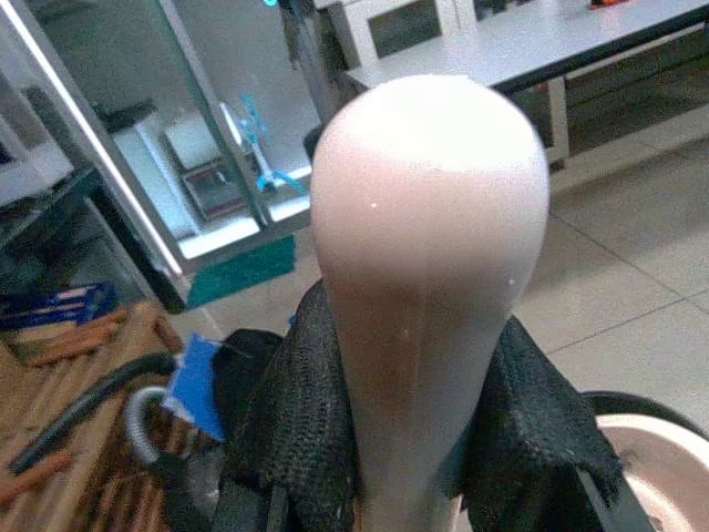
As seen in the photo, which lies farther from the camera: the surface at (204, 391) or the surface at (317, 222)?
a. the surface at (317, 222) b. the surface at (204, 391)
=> b.
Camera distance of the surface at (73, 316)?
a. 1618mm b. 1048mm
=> b.
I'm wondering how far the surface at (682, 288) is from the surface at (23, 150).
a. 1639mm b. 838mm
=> a.
